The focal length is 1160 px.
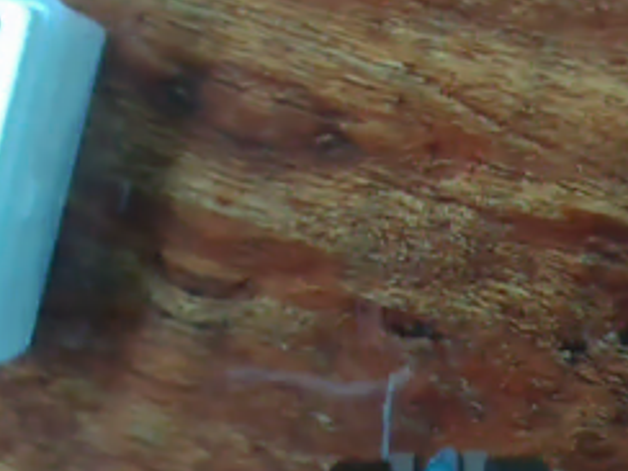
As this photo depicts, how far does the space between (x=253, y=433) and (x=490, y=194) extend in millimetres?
115

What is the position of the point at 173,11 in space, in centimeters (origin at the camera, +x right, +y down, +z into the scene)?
(-4.8, -7.8, 40.8)

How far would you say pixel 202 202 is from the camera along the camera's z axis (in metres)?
0.409

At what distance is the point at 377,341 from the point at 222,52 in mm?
113

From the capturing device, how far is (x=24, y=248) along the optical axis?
0.389 metres

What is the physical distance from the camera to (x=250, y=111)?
406mm

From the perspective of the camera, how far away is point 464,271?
0.399 metres

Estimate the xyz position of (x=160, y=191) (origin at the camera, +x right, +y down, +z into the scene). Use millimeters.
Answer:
(-52, -15, 411)

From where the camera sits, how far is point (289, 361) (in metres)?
0.407

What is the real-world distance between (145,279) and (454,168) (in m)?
0.113

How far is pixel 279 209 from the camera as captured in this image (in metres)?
0.406

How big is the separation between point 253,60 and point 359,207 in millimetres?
63

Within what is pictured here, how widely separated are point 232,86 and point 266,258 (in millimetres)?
61

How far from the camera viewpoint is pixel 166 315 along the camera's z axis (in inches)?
16.22

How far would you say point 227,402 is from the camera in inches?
16.16

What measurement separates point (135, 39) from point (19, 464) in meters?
0.150

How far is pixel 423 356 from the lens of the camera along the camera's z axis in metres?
0.402

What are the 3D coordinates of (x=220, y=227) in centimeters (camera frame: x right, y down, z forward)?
(-3.2, -0.3, 40.9)
